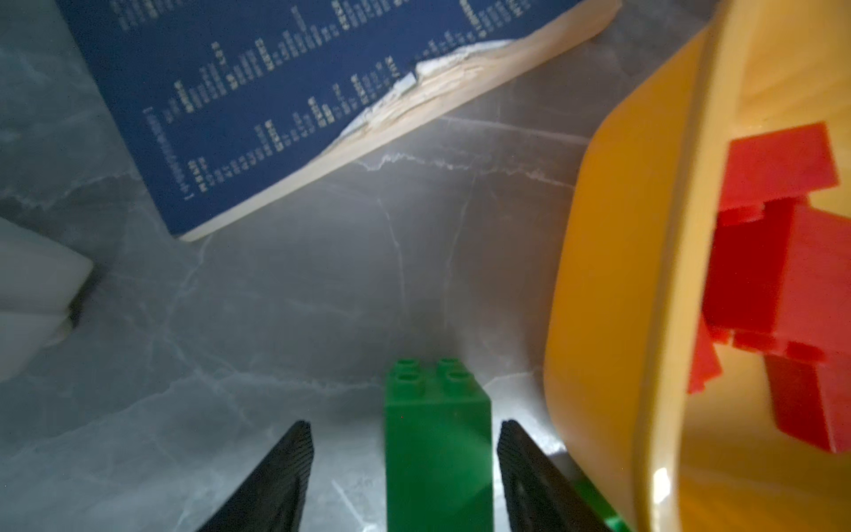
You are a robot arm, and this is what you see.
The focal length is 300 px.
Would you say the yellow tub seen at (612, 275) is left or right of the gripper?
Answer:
right
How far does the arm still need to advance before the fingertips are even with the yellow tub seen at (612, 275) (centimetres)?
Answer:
0.7
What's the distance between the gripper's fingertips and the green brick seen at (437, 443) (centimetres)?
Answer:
1.2
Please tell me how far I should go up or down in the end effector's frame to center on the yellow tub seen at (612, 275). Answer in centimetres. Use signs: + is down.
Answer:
-5.1
